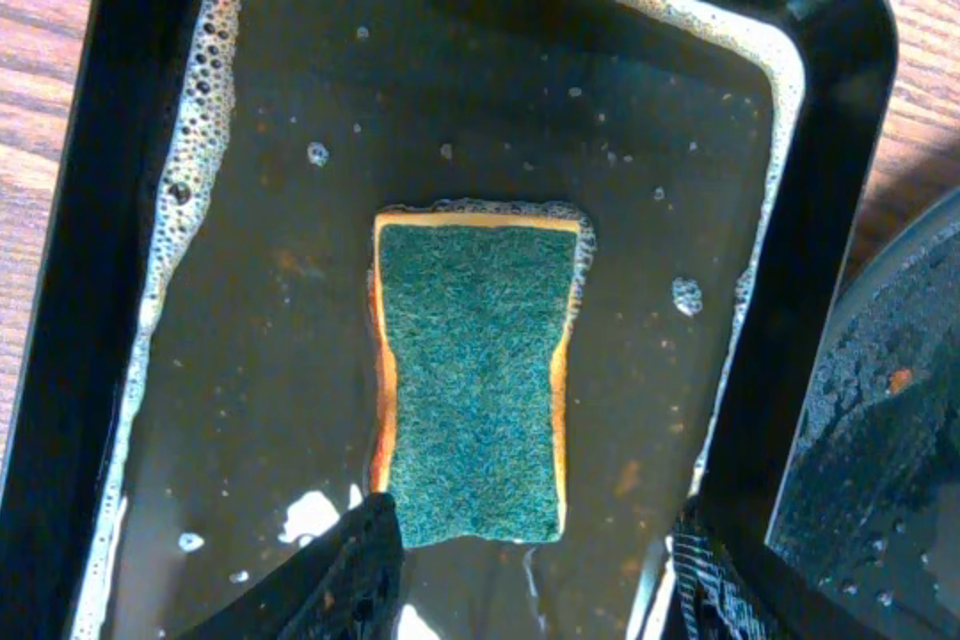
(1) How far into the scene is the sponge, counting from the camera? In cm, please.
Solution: 14.7
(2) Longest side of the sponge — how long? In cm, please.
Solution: 9.5
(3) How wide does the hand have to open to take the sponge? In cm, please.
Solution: 4.9
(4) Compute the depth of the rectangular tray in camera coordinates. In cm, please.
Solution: 15.9
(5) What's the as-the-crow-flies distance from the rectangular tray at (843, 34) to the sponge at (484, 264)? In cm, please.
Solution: 11.9
